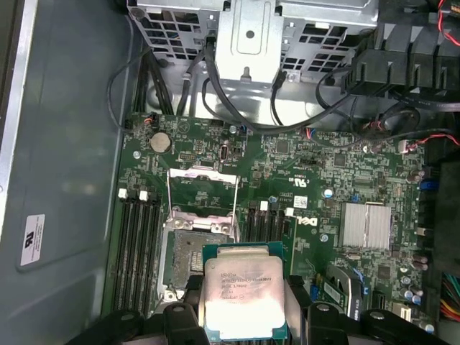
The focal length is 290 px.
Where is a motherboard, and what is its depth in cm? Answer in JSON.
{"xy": [202, 182], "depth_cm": 28.6}
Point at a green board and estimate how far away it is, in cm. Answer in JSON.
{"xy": [283, 169], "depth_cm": 28.6}
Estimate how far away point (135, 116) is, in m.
0.292
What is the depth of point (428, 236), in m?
0.269
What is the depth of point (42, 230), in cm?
18.3
